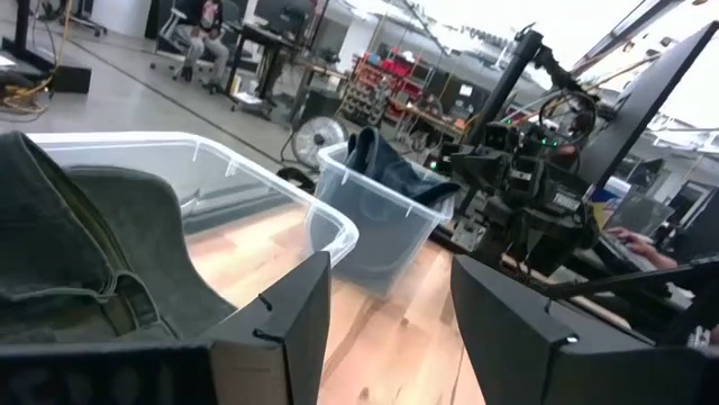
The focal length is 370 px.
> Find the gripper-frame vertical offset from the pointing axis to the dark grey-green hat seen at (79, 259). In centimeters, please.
Move the gripper 6.0 cm down.
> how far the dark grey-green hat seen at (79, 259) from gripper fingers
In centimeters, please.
Around 23.9 cm, I'd say.
